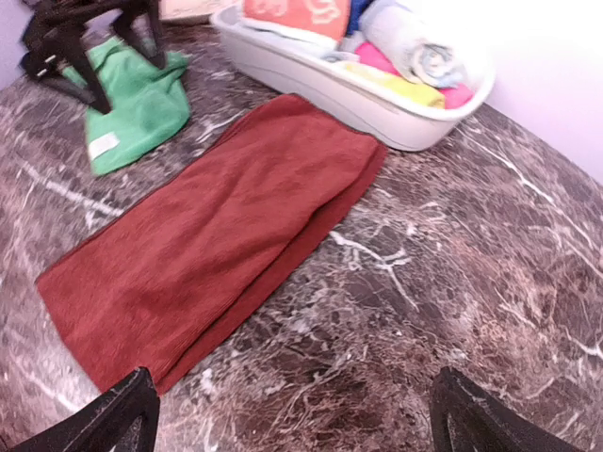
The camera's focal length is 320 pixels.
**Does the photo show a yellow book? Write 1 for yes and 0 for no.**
0

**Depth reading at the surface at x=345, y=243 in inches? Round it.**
Its depth is about 11 inches.

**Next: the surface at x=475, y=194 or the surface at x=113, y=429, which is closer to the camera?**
Closer: the surface at x=113, y=429

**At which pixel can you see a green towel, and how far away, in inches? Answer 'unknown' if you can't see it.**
x=141, y=108, 13 inches

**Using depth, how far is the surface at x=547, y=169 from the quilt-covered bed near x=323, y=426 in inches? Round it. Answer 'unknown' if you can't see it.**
unknown

